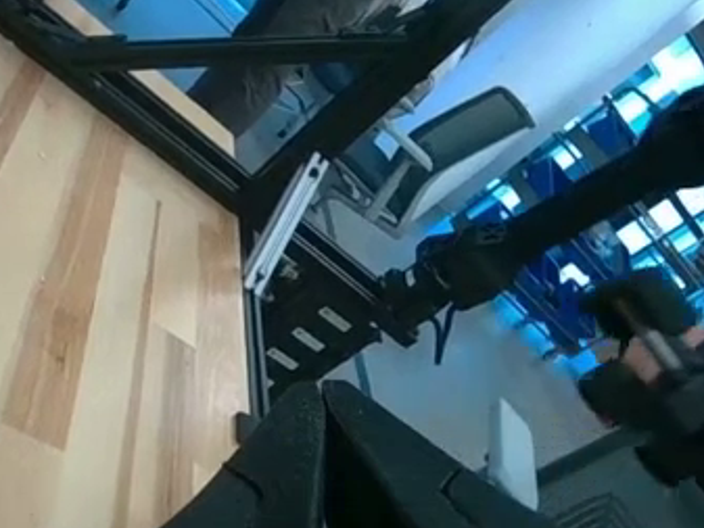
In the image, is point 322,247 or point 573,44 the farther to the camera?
point 573,44

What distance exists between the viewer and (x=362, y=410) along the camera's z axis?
0.306ft

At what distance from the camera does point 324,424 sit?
0.289ft

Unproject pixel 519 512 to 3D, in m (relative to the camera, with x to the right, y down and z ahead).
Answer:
(0.016, 0.024, 0.066)

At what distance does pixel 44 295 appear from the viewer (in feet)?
1.296

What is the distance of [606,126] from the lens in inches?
167.04

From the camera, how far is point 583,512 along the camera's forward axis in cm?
129.3

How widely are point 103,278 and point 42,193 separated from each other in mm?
77

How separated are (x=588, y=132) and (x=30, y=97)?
4.116 meters

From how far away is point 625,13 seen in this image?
359.6 centimetres

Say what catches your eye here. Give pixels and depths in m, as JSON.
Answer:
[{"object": "grey office chair", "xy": [471, 122], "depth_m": 2.869}]

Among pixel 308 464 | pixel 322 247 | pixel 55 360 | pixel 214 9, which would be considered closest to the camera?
pixel 308 464

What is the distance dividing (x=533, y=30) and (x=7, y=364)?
361.0 cm

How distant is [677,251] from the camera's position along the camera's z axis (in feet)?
15.214

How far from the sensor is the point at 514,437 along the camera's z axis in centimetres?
113.7

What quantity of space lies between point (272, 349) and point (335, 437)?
0.725 m

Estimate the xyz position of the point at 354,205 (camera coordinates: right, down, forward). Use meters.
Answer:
(-0.003, -0.239, 2.836)

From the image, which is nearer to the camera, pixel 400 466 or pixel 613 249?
pixel 400 466
